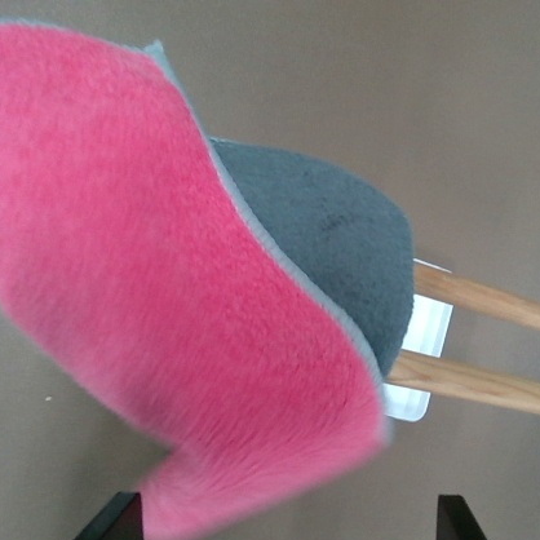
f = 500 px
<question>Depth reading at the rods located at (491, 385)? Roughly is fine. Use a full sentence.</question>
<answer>From the viewpoint of this photo, the rods located at (491, 385) is 20 cm away.</answer>
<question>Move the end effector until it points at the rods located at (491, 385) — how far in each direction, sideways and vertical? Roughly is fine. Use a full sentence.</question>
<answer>The planar move that aligns the end effector with the rods located at (491, 385) is 8 cm to the right and 3 cm up.</answer>
